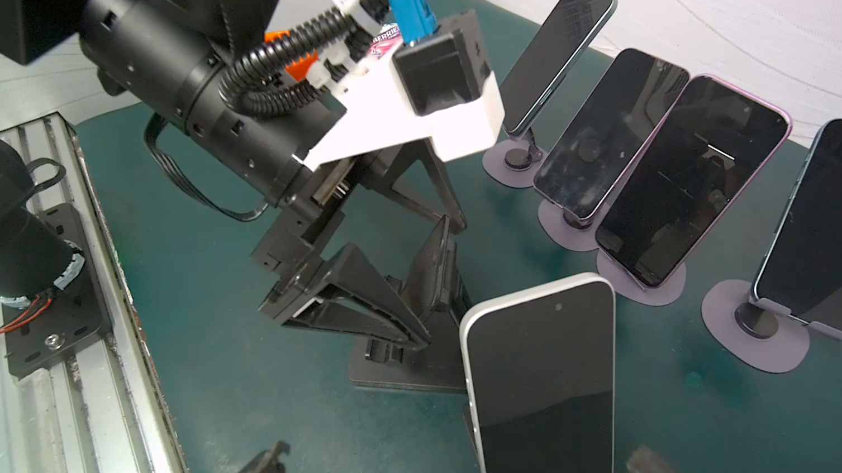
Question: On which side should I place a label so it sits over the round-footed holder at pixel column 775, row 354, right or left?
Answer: Right

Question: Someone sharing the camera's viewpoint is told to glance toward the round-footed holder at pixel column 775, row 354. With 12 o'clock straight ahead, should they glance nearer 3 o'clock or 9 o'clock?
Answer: 3 o'clock

